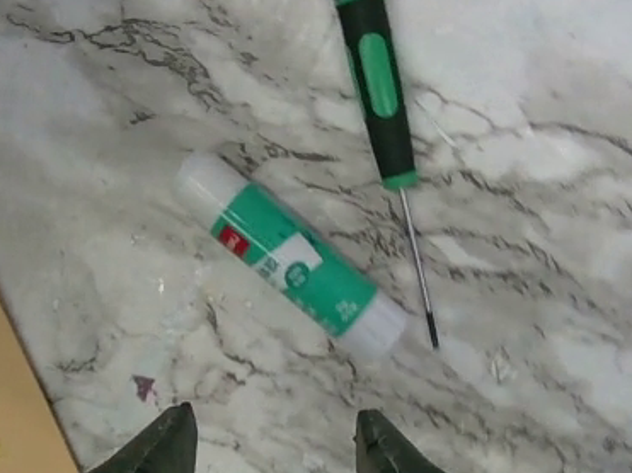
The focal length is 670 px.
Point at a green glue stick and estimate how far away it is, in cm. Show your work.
Location: (244, 216)
Endpoints: (183, 165), (394, 345)
Size in pixels = sqrt((394 - 183)**2 + (345 - 165)**2) = 277 px
Real size ~ 7.7 cm
Depth = focal length * real size / size in pixels = 670 * 7.7 / 277 = 18.6 cm
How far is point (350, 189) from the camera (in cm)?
19.5
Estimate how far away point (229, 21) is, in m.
0.186
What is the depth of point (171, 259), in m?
0.209
